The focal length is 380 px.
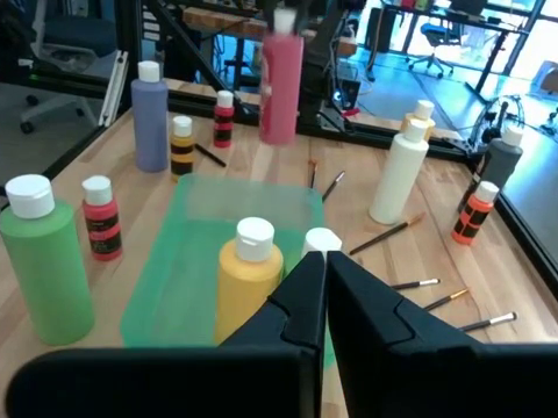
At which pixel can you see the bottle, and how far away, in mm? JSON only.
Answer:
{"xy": [280, 70], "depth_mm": 463}

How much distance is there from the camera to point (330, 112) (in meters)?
0.830

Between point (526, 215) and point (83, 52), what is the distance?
9.254ft

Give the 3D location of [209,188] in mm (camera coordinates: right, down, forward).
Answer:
(-92, -27, 511)

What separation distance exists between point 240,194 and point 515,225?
1.527ft

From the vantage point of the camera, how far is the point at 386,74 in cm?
436.4

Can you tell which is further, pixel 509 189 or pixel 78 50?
pixel 509 189

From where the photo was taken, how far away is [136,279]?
0.435 metres

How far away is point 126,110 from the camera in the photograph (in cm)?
76.8

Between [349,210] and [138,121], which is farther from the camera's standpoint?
[349,210]

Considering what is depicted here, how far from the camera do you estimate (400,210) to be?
578 millimetres

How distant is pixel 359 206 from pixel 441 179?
0.761ft

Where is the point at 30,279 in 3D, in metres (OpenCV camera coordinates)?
(-0.196, 0.056, 0.307)

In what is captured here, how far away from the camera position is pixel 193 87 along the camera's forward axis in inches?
35.35

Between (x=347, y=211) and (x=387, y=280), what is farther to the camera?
(x=347, y=211)

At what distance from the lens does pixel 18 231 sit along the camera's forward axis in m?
0.281

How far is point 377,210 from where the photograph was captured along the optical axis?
583 millimetres

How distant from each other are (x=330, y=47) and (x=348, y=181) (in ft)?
0.855
